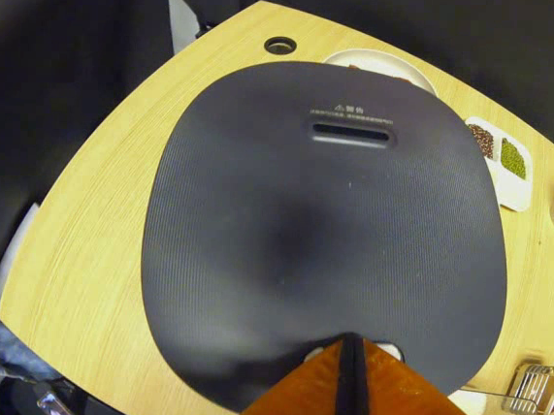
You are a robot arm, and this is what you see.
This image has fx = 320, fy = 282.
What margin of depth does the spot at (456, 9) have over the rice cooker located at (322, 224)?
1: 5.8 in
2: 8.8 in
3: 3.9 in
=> 2
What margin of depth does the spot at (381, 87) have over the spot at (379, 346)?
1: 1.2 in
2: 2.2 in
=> 2
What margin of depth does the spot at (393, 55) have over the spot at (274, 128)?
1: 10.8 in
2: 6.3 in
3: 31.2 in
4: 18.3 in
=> 1
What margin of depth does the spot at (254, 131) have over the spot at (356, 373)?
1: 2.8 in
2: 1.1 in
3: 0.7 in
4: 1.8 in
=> 1
